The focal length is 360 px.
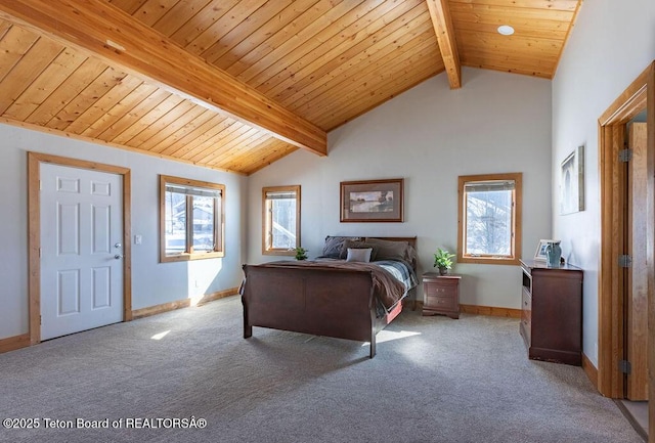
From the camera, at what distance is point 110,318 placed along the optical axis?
15.2 feet

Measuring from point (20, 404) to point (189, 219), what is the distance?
12.0ft

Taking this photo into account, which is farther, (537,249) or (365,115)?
(365,115)

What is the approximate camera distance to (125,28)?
2.86 m

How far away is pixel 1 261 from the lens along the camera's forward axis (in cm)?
361

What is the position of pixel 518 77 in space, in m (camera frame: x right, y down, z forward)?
(2.69, -2.03, 5.06)

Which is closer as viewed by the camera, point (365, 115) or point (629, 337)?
point (629, 337)

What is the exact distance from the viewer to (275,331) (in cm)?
426

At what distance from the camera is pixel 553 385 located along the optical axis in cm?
284

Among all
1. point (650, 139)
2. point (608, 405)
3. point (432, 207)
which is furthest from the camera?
point (432, 207)

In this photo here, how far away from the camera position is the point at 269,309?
13.0 feet

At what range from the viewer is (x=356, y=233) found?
20.1 ft

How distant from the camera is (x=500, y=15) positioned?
378 centimetres

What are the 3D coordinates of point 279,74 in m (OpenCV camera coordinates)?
(-0.56, -1.72, 4.19)

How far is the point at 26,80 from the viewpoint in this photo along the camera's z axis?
3.22 meters

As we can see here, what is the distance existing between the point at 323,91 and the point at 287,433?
163 inches

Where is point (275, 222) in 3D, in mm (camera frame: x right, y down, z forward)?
(-1003, 20, 6969)

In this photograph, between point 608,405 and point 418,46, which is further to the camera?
point 418,46

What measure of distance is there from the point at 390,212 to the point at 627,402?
12.3 feet

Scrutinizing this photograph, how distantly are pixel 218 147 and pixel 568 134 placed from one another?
4631 mm

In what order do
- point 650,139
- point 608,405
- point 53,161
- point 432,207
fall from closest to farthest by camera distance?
1. point 650,139
2. point 608,405
3. point 53,161
4. point 432,207

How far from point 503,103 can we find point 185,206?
200 inches

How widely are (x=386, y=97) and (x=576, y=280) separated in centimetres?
386
